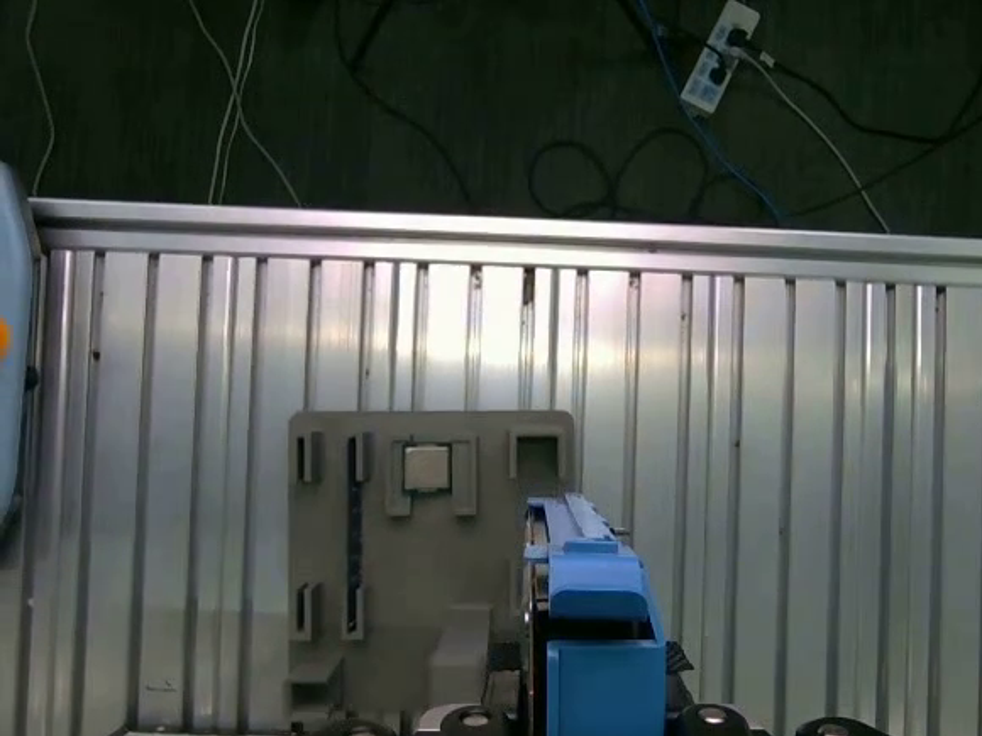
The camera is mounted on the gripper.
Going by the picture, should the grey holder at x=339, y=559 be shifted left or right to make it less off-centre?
right
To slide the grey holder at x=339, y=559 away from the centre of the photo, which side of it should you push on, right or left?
right
